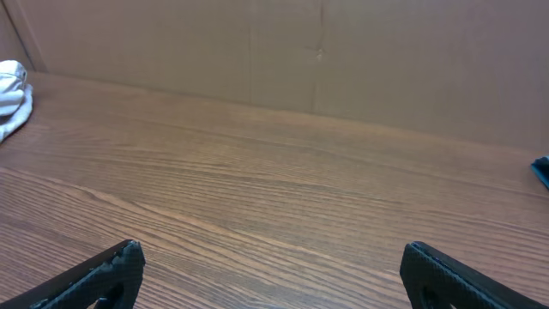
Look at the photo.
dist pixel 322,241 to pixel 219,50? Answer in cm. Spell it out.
Forty-nine centimetres
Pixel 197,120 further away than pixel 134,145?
Yep
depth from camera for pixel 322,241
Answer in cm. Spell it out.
Thirty-two centimetres
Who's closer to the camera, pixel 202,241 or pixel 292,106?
Pixel 202,241
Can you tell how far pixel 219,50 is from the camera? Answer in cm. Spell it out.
Sixty-three centimetres
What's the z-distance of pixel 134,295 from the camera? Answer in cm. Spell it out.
Nine centimetres
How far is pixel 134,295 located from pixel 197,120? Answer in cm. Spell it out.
Fifty-two centimetres
